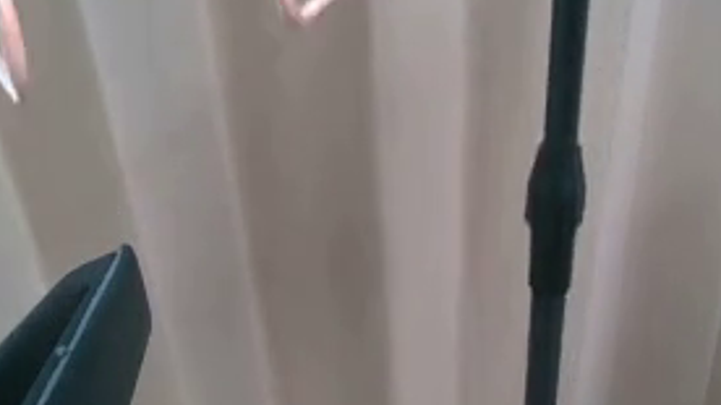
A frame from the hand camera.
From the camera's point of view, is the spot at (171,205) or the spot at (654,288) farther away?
The spot at (654,288).

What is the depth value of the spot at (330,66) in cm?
About 68.4 centimeters.

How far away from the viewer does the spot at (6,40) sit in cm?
About 59.8 centimeters.

